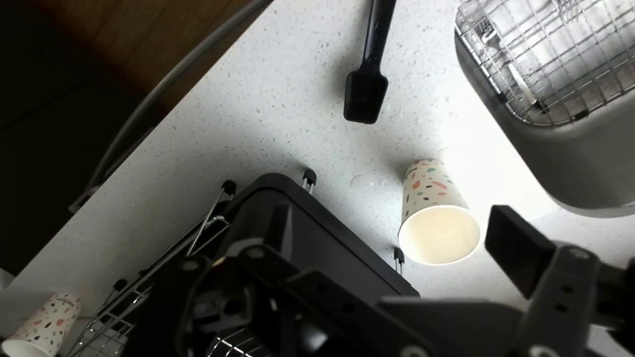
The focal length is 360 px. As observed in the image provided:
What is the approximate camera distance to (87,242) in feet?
2.050

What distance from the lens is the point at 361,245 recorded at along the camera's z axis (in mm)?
470

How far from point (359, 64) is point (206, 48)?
0.729 ft

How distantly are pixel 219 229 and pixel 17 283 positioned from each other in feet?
1.883

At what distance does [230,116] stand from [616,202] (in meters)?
0.529

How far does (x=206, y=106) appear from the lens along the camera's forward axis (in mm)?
453

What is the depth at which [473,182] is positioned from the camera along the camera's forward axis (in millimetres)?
477

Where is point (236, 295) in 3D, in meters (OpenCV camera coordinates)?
(-0.026, 0.036, 0.113)

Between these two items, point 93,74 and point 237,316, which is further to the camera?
point 93,74

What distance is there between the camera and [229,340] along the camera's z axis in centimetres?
59.5

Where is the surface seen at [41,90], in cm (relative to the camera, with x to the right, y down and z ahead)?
(-84.3, -27.0, 110.3)

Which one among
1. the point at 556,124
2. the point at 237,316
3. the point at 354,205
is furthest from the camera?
the point at 556,124

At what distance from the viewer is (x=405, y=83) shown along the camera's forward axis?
41.0cm

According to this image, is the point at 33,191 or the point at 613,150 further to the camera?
the point at 33,191

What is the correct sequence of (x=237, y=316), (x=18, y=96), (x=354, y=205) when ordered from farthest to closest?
(x=18, y=96), (x=354, y=205), (x=237, y=316)

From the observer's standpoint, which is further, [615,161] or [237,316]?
[615,161]

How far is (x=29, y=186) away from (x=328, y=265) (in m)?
0.932

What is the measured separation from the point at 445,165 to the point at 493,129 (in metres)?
0.070

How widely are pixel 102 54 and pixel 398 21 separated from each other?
1373mm

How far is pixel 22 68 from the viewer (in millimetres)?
1086

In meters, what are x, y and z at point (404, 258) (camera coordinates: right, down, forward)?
(0.131, 0.122, 0.570)

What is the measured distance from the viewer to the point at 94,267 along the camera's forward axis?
2.181ft

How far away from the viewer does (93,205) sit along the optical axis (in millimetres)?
573
